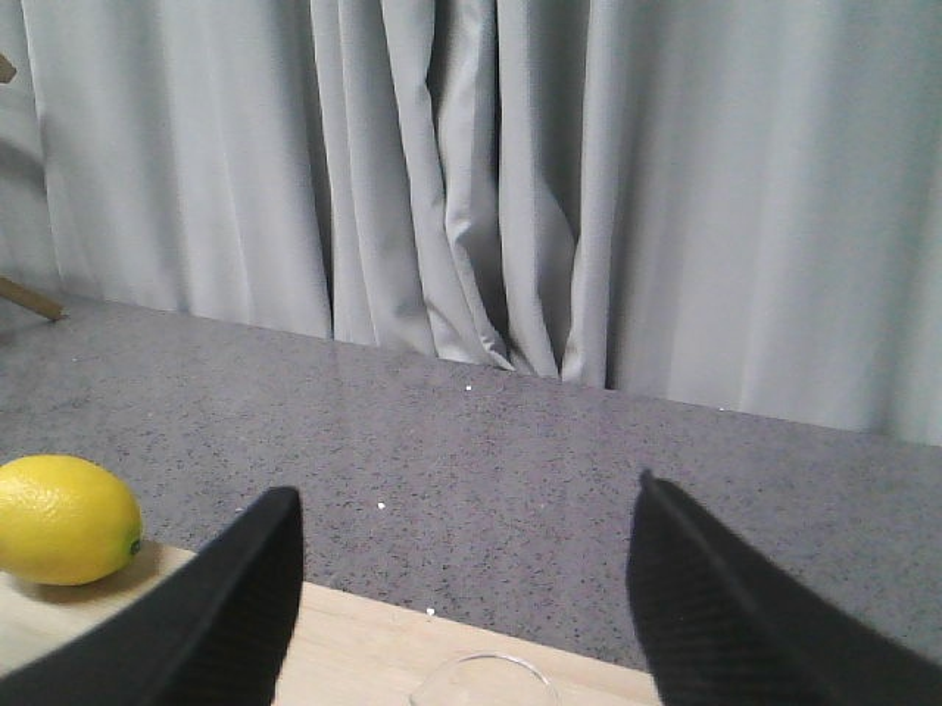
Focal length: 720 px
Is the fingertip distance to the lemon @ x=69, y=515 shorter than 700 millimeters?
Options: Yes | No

Yes

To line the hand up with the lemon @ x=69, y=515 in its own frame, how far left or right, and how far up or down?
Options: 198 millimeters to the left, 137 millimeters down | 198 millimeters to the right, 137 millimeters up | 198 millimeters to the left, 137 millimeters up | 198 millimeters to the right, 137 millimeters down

198 millimeters to the left, 137 millimeters down

